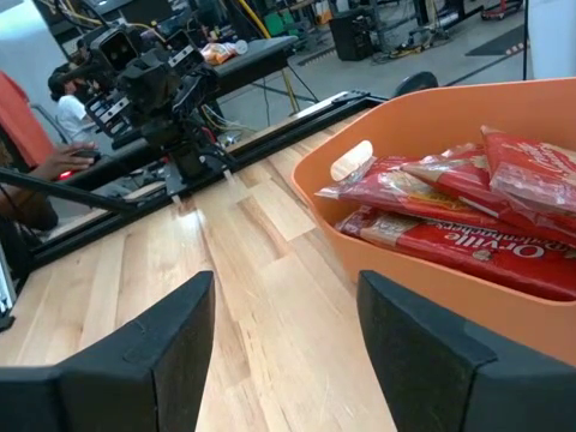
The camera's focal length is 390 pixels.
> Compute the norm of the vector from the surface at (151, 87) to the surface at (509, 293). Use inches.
18.5 in
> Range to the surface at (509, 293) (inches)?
8.2 in
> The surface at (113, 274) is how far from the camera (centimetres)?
58.1 cm
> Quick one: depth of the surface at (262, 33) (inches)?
49.3 in
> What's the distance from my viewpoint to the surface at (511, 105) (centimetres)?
33.7 cm
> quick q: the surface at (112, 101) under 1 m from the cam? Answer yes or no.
yes
